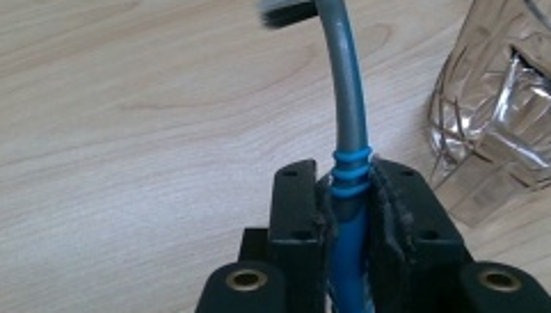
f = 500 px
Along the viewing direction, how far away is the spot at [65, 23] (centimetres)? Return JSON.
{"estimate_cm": 25.4}
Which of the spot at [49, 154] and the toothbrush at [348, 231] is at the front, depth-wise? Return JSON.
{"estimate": "toothbrush at [348, 231]"}
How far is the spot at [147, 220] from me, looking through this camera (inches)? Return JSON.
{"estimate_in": 8.4}
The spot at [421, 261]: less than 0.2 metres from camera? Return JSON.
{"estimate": true}
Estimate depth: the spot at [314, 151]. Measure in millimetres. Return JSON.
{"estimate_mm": 227}
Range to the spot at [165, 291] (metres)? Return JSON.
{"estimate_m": 0.201}
